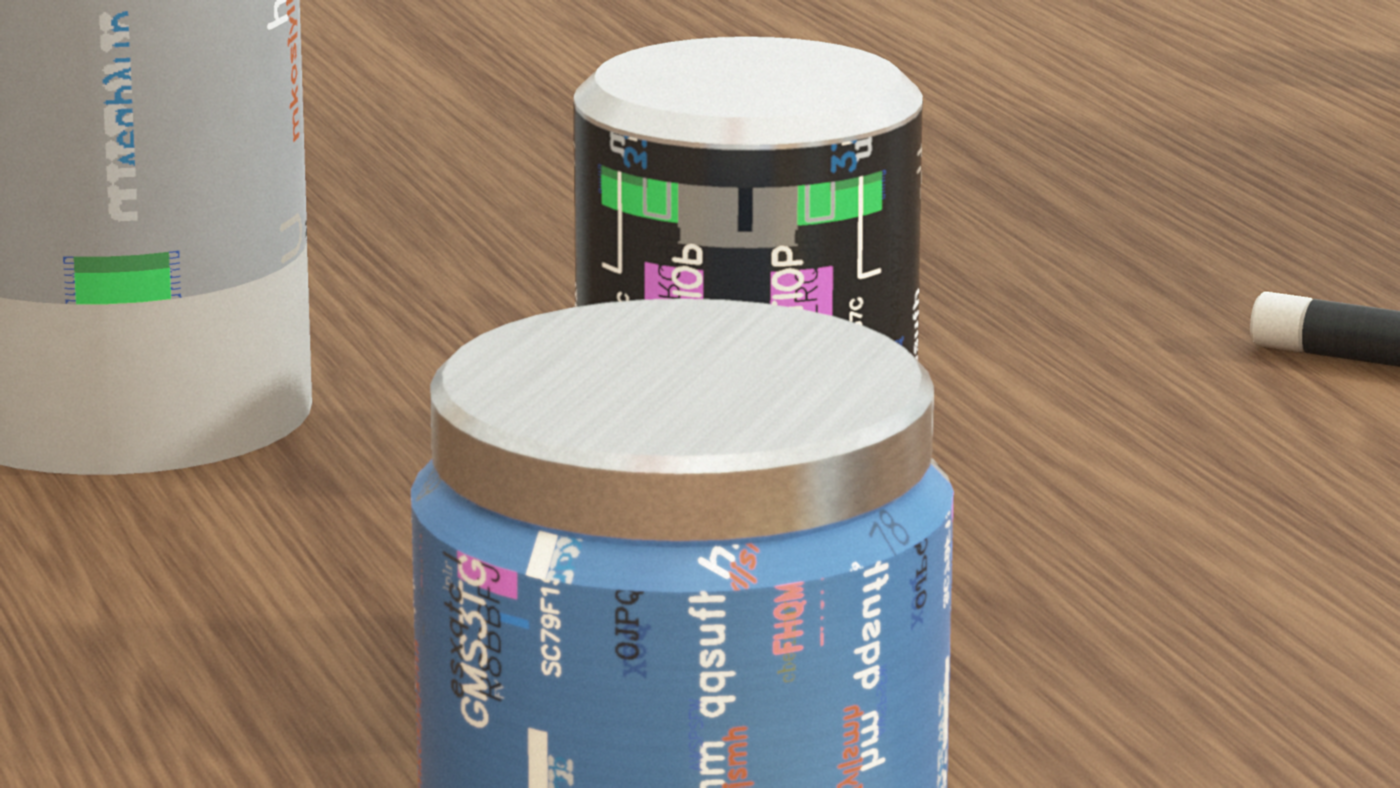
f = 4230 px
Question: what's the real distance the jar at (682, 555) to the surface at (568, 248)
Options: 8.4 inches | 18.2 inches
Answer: 18.2 inches

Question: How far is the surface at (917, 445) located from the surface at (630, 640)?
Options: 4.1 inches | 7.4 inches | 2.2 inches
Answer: 2.2 inches

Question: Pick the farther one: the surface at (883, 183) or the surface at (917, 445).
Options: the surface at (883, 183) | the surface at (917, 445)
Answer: the surface at (883, 183)

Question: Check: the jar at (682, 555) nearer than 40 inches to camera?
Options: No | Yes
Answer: Yes

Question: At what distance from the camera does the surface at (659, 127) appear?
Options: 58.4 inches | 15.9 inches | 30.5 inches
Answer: 30.5 inches

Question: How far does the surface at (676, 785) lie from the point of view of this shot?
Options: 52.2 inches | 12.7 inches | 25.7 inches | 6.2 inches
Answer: 25.7 inches

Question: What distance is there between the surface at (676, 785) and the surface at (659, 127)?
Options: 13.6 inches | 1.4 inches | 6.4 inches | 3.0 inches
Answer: 6.4 inches

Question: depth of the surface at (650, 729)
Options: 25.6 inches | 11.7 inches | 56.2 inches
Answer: 25.6 inches

